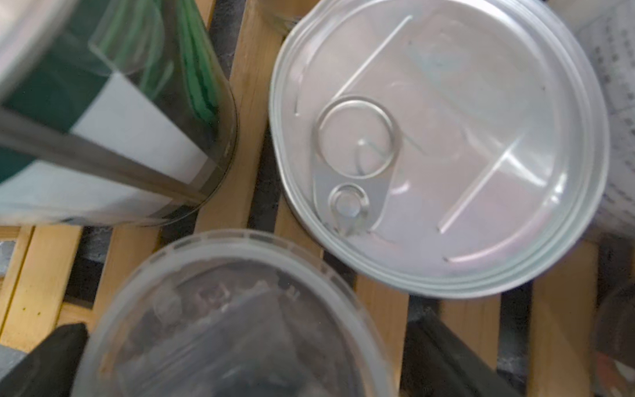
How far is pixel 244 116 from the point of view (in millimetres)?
154

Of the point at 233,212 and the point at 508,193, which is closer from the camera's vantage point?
the point at 508,193

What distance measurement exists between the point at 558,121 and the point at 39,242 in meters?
0.178

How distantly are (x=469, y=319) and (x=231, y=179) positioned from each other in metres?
0.098

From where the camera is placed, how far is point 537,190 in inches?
4.06

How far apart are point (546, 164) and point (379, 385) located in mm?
61

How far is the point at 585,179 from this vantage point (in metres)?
0.102

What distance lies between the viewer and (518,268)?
0.323ft

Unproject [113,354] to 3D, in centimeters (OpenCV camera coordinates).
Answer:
(-4.6, 3.2, 8.6)

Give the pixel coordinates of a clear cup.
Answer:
(234, 373)

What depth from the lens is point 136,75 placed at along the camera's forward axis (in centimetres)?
5.7

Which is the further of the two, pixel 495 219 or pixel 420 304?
pixel 420 304

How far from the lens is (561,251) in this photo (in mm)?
98

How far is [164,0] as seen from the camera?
5.9cm

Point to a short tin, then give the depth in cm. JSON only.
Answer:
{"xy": [439, 124], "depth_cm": 10.2}

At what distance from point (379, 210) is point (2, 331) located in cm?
15.1

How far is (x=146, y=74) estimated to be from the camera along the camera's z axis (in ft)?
0.196

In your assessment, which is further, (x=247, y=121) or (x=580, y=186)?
(x=247, y=121)

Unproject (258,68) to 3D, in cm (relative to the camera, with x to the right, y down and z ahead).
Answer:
(-2.5, -5.0, 15.6)
